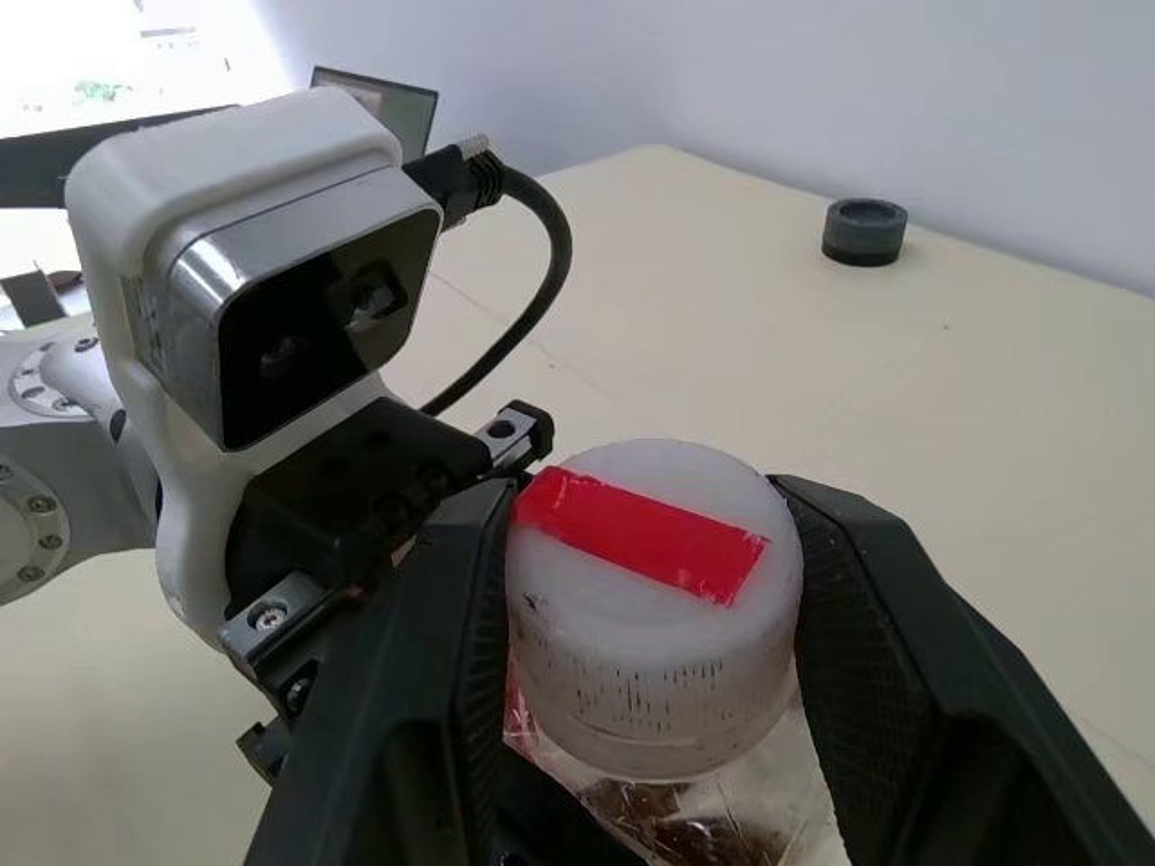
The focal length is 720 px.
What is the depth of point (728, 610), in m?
0.079
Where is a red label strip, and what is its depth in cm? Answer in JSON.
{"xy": [688, 551], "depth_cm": 8.3}
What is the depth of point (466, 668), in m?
0.063
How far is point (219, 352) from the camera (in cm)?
9.9
